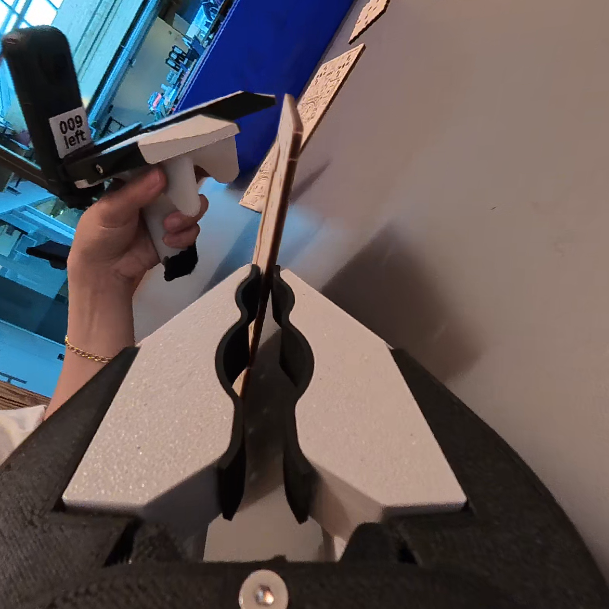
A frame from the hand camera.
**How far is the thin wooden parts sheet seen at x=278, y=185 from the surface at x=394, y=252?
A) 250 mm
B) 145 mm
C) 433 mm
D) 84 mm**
D)

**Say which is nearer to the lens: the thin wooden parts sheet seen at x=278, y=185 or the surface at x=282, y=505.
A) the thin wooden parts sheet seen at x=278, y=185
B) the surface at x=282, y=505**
A)

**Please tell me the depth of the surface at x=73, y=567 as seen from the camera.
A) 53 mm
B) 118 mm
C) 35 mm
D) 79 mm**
A)

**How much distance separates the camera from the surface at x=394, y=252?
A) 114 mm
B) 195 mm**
B)

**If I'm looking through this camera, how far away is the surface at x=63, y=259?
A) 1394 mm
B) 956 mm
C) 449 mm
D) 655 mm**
A)

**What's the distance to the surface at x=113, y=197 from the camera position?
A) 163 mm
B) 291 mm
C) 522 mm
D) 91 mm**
B)

